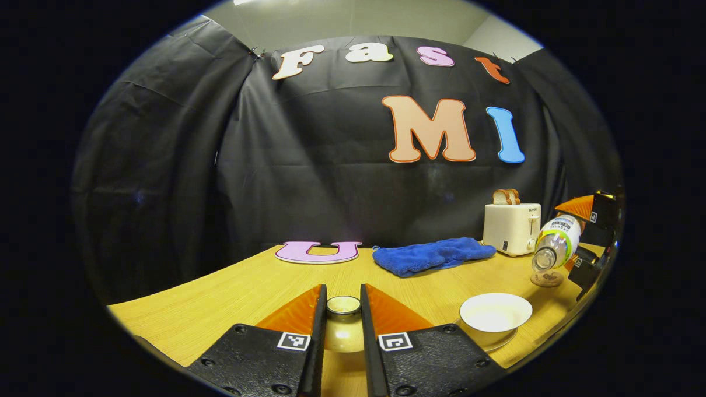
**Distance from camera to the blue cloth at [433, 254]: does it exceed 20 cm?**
Yes

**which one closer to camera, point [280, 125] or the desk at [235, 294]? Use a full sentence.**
Measured from the camera, the closer of point [280, 125] and the desk at [235, 294] is the desk at [235, 294].

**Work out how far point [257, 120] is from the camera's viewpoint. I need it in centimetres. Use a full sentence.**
From where the picture was taken, point [257, 120] is about 64.8 cm away.

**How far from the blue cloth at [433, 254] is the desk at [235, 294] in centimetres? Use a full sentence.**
Measured point to point, the desk at [235, 294] and the blue cloth at [433, 254] are 41.4 cm apart.

